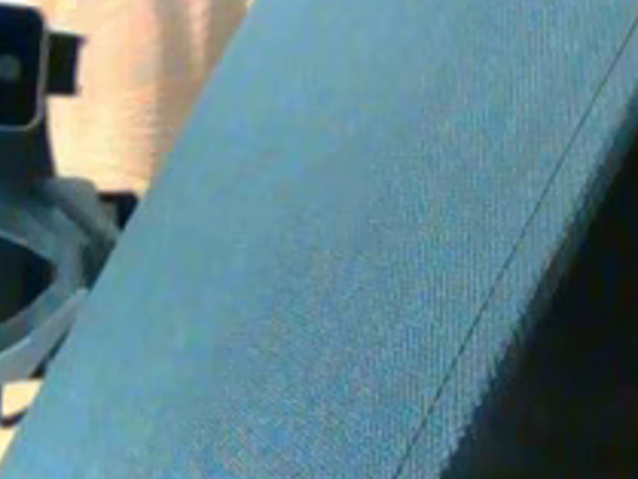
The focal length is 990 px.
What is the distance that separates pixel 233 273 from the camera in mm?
153

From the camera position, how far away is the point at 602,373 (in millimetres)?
147

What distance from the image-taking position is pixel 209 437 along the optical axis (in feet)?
0.418

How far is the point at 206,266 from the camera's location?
0.548 ft

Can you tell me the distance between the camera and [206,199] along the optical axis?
7.43 inches

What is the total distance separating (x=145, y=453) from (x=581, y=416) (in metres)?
0.067

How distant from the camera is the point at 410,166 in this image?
0.381 feet

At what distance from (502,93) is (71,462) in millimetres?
113

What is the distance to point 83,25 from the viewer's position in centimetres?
77.8

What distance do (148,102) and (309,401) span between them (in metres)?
0.429

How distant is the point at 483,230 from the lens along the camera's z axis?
3.71 inches

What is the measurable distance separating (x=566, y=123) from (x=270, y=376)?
0.049 m

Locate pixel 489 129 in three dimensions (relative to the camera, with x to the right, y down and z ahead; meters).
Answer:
(0.018, -0.011, 0.104)

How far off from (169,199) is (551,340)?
0.091 m

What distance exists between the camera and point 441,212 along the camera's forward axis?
0.104 meters

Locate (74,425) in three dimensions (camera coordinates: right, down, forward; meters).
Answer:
(-0.046, 0.036, 0.191)

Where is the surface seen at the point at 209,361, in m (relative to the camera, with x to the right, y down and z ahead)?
(-0.015, 0.018, 0.143)
